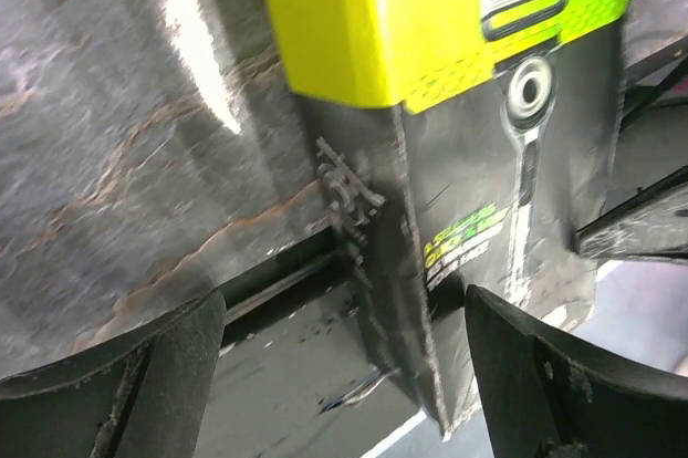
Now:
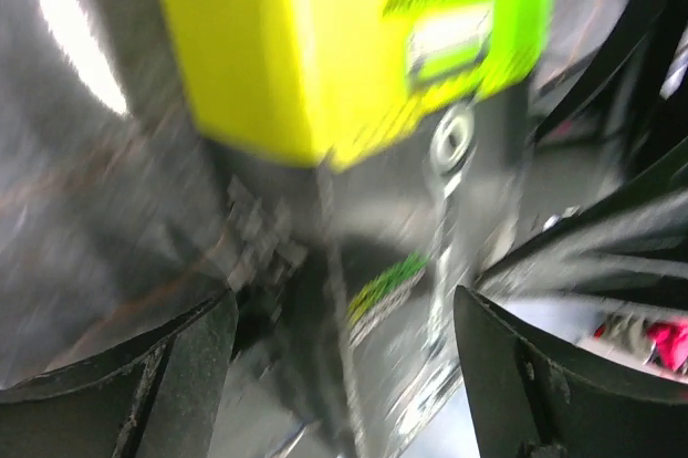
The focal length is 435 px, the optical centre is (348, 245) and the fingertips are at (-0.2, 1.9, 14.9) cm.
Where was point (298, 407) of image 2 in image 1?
[379, 353]
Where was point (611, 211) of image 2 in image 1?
out of view
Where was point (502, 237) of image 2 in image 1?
[596, 192]
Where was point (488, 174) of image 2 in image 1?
[573, 125]
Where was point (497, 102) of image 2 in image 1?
[581, 49]
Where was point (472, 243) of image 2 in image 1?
[561, 196]
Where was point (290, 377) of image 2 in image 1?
[372, 320]
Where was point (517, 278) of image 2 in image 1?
[617, 238]
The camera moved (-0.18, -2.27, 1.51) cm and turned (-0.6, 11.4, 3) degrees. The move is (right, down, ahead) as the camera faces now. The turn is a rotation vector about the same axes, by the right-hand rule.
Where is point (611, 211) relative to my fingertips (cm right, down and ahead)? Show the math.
Match in image 1: out of view, so can't triangulate
Estimated depth: about 14.0 cm
Right of the camera = (x - centre x) * depth / focal length = (611 - 348) * 14.0 / 435 = 8.5 cm
Down from the camera = (y - centre y) * depth / focal length = (211 - 245) * 14.0 / 435 = -1.1 cm
Offset = (right, down, depth) - fingertips = (8.5, -1.1, 14.0) - (-0.2, 1.9, 14.9) = (8.7, -3.0, -0.9) cm
Between the fingers? no
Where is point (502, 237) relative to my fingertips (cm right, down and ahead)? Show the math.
Match in image 1: (596, 192)
Lens distortion: small
With the camera's turn undone = (596, 192) rotated by (0.6, -11.4, -3) degrees = (489, 182)
Parallax in y = 182 - 237 = -55 px
Pixels from centre = 182 - 245 = -63 px
Depth = (focal length * move down - pixels from centre * move ahead) / parallax = (435 * (-2.27) - (-63) * 1.51) / (-55) = (-987.45 - (-95.13)) / (-55) = -892.32 / (-55) = 16.2 cm
Right of the camera = (x - centre x) * depth / focal length = (502 - 348) * 16.2 / 435 = 5.7 cm
Down from the camera = (y - centre y) * depth / focal length = (237 - 245) * 16.2 / 435 = -0.3 cm
Offset = (right, down, depth) - fingertips = (5.7, -0.3, 16.2) - (-0.2, 1.9, 14.9) = (5.9, -2.2, 1.3) cm
Between the fingers? no
